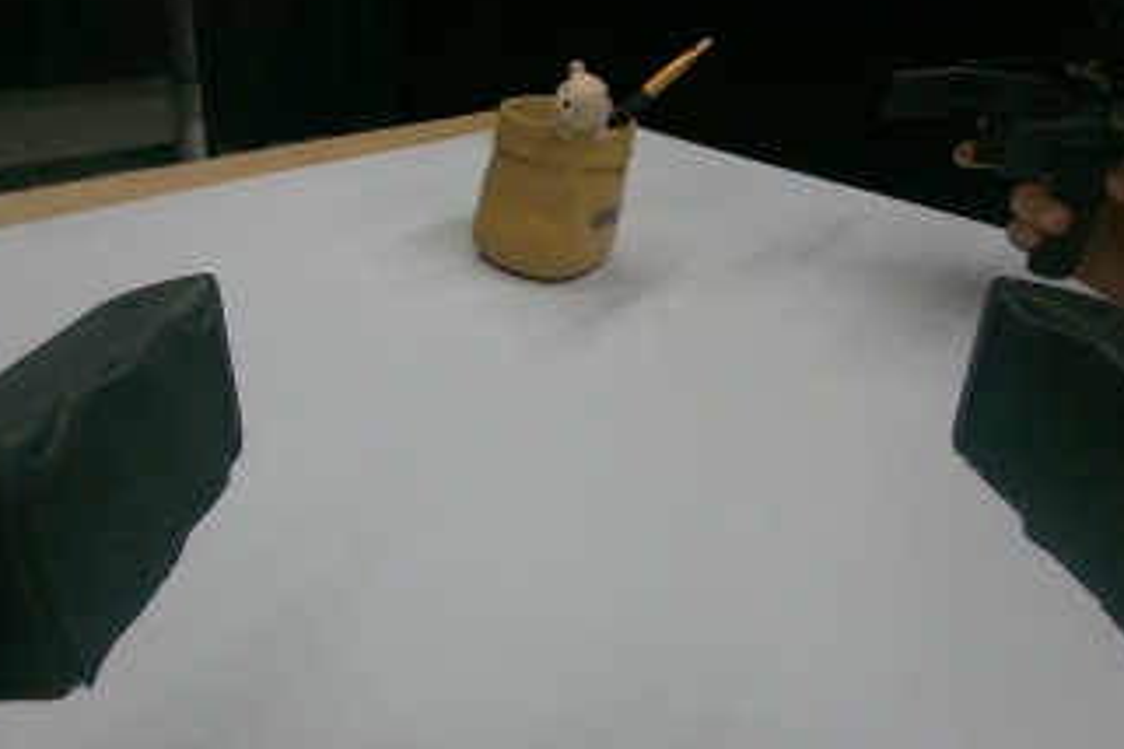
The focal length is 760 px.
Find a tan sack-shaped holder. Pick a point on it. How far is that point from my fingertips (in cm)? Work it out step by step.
Where the fingertips would meet: at (612, 379), depth ≈ 11.2 cm
Tan sack-shaped holder: at (554, 183), depth ≈ 37.0 cm
Ahead = object depth − fingertip depth = 37.0 − 11.2 = 25.8 cm
Right of the fingertips ≈ -0.3 cm
Down from the fingertips ≈ -8.0 cm
Total distance = √(ahead² + right² + down²) = √(25.8² + (-0.3)² + (-8.0)²) = 27.0 cm
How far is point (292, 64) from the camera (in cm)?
246.5
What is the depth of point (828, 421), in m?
0.309
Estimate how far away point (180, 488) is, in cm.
7.1
